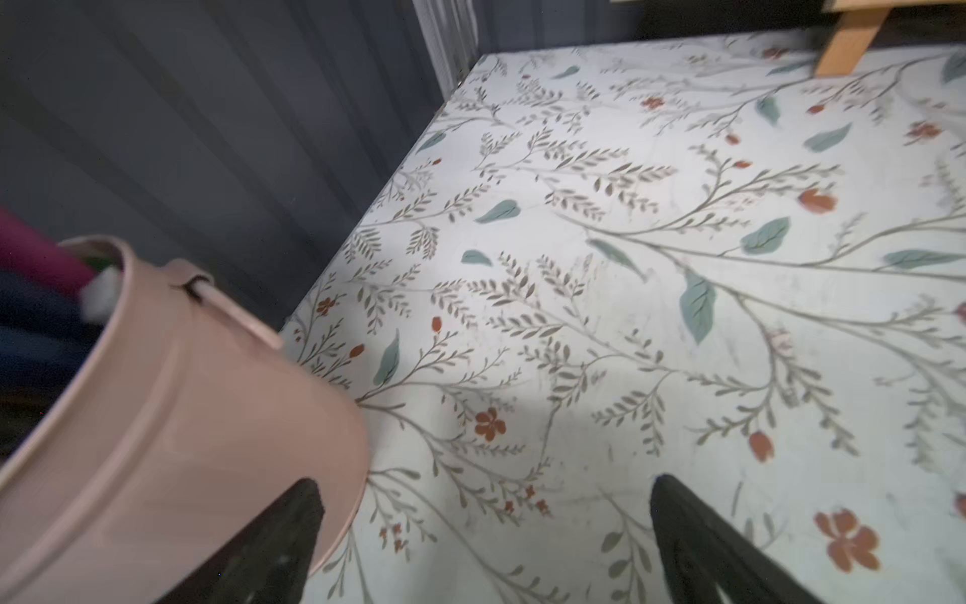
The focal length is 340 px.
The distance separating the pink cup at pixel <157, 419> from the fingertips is 3.3 inches.
